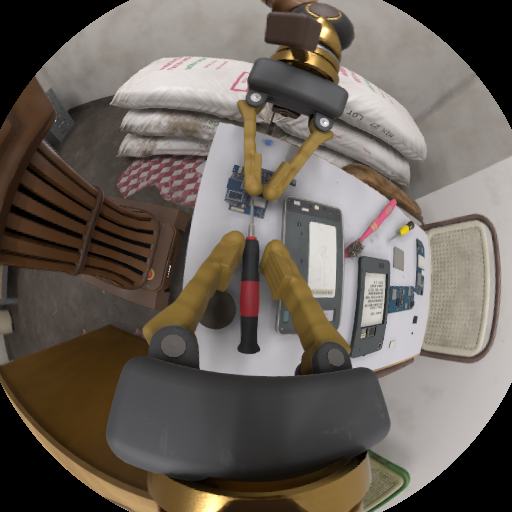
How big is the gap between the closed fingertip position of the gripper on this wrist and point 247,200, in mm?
65

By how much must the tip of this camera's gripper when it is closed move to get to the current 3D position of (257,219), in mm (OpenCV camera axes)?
(4, -34, 38)

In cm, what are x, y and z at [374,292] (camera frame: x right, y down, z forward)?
(15.9, 4.9, 18.9)

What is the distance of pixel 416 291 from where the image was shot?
216mm

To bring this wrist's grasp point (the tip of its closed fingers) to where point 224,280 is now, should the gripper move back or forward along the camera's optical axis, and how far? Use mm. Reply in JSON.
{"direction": "back", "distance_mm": 35}

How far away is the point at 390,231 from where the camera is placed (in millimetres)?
217

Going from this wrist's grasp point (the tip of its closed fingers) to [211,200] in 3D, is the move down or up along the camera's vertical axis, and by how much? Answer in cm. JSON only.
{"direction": "up", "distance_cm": 5.3}

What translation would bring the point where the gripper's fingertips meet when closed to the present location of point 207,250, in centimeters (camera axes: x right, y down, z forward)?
(-4.4, -0.1, 2.5)

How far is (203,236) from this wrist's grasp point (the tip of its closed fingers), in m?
0.06

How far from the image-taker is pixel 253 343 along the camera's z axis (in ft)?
0.38

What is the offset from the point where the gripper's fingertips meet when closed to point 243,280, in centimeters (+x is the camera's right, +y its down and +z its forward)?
(-0.7, 2.2, -0.8)

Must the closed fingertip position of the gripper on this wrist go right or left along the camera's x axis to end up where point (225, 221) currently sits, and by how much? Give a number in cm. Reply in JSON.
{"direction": "left", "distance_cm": 2.8}

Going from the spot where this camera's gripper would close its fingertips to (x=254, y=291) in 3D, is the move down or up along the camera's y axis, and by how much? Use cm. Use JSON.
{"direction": "down", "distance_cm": 3.0}

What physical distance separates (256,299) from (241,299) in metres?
0.01

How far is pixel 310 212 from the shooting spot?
180 mm

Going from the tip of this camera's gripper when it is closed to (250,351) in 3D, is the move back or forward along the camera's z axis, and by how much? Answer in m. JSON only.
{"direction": "back", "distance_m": 0.024}

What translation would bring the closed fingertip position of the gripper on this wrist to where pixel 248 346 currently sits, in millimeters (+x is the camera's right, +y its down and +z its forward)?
(-3, 70, -22)

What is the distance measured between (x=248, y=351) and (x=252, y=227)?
97mm

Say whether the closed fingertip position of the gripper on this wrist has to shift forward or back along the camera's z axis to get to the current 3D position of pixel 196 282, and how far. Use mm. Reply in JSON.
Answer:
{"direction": "back", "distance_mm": 55}

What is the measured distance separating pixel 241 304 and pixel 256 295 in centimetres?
1.3
